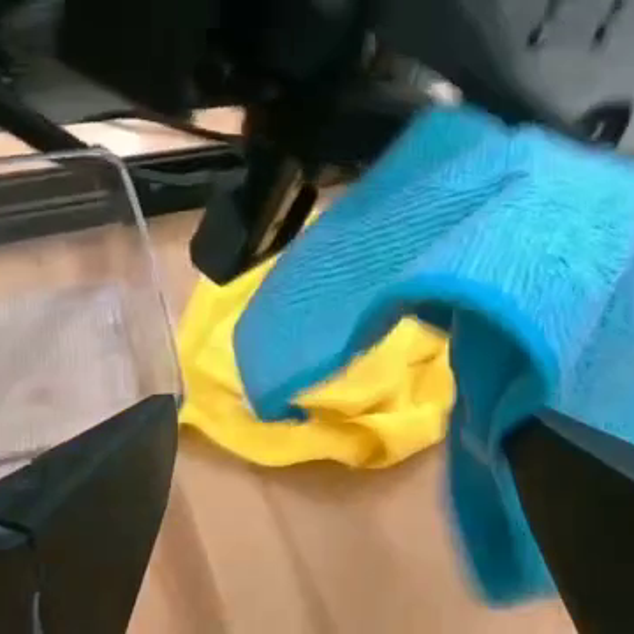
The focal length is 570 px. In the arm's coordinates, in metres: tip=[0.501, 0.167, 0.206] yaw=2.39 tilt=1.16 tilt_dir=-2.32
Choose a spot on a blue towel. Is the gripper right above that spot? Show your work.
Blue towel: at (501, 265)
Going straight down, the gripper lands: below the picture
Error right in the picture ≈ 0.028 m
Error up in the picture ≈ 0.020 m
Picture right, in the arm's axes = (cos(yaw), sin(yaw)) = (cos(2.39), sin(2.39)) = (-0.731, 0.683)
Picture up, in the arm's axes = (-sin(yaw), cos(yaw)) = (-0.683, -0.731)
Move = error right × picture right + error up × picture up = 0.028 × (-0.731, 0.683) + 0.020 × (-0.683, -0.731) = (-0.034, 0.005) m
Goal = tip + move = (0.501, 0.167) + (-0.034, 0.005) = (0.467, 0.172) m
Distance to move = √((-0.034)² + 0.005²) = 0.034 m
Lined up (within 0.02 m)? 0.034 ≥ 0.02, so no
